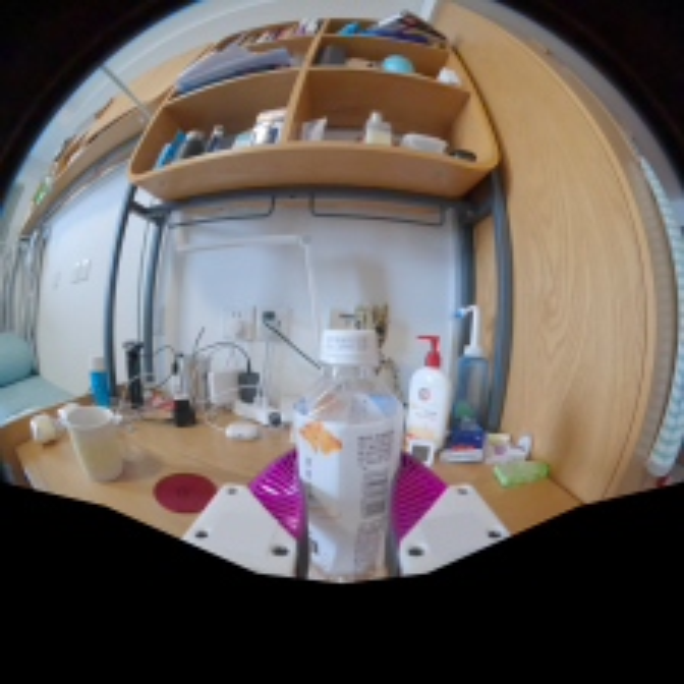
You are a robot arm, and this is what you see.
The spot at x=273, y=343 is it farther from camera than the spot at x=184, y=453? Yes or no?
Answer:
yes
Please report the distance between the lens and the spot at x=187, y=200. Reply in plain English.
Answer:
It's about 491 mm away.
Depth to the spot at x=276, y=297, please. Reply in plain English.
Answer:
Roughly 630 mm.
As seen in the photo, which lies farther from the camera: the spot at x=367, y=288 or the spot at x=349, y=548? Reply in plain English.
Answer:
The spot at x=367, y=288 is farther.
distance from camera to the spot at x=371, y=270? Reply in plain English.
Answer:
Looks like 629 mm.
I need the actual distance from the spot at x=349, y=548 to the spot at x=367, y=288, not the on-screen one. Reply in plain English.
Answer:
They're about 578 mm apart.
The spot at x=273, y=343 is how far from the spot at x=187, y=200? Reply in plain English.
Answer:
My estimate is 425 mm.
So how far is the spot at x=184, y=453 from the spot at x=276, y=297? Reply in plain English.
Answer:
The distance is about 416 mm.
